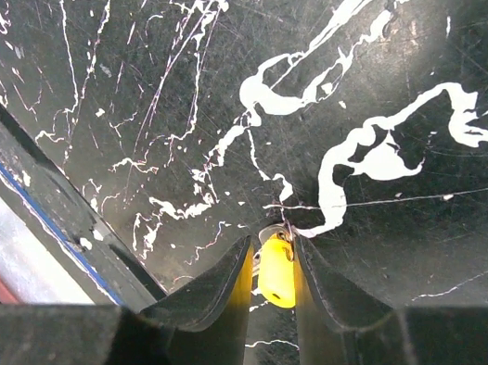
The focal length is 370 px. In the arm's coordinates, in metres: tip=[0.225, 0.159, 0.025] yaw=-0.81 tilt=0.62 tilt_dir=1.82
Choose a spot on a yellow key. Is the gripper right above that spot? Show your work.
Yellow key: pixel (276, 264)
Where the gripper would land: (287, 228)
Offset right in the image ~ -0.005 m
Offset up in the image ~ -0.021 m
Image right, in the arm's axes = (cos(yaw), sin(yaw)) = (cos(-0.81), sin(-0.81)) = (0.689, -0.724)
Image up, in the arm's axes = (-sin(yaw), cos(yaw)) = (0.724, 0.689)
Move = offset right * image right + offset up * image up = -0.005 * (0.689, -0.724) + (-0.021) * (0.724, 0.689) = (-0.019, -0.011) m
New position = tip + move = (0.225, 0.159) + (-0.019, -0.011) = (0.206, 0.148) m
Distance to move = sqrt((-0.019)**2 + (-0.011)**2) = 0.022 m
Lined up (within 0.02 m)? 0.022 >= 0.02, so no
